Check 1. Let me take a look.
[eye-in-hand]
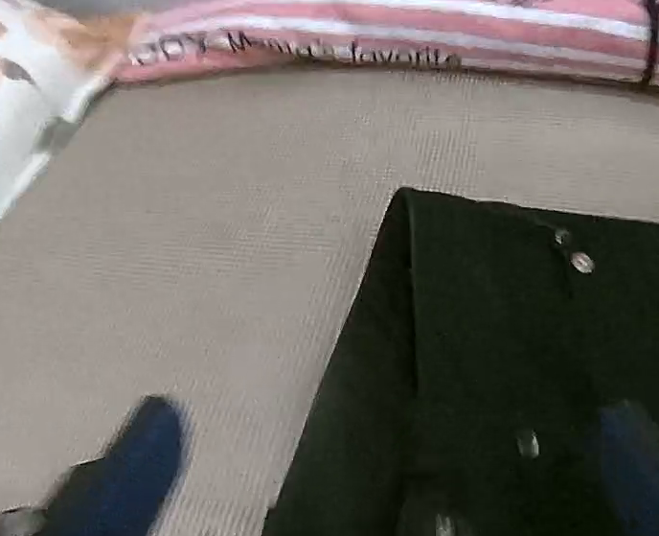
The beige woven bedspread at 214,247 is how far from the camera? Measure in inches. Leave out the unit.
12.5
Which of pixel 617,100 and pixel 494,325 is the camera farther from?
pixel 617,100
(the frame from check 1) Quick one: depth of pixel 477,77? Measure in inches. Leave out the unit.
14.5
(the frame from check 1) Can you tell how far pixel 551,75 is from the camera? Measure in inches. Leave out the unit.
14.1
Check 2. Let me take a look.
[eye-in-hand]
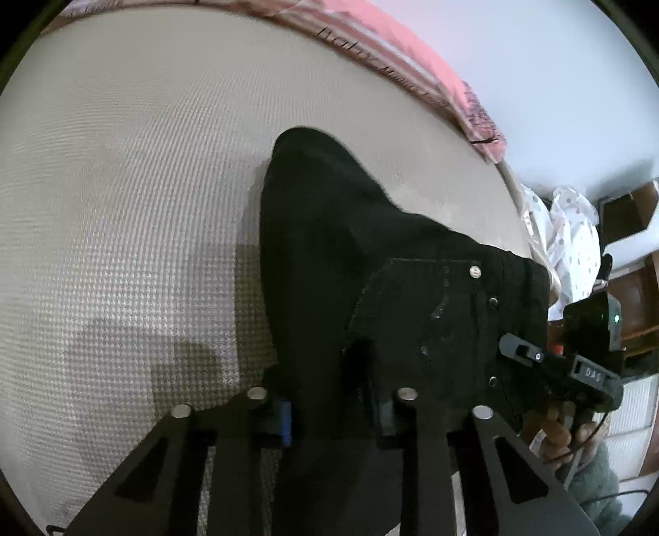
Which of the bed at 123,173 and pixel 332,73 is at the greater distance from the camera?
pixel 332,73
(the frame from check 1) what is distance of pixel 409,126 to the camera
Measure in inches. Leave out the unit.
13.8
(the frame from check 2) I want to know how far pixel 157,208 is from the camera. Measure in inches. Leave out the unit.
4.2
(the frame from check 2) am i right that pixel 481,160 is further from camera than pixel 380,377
Yes.
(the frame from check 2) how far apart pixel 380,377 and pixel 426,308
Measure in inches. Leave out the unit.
2.7
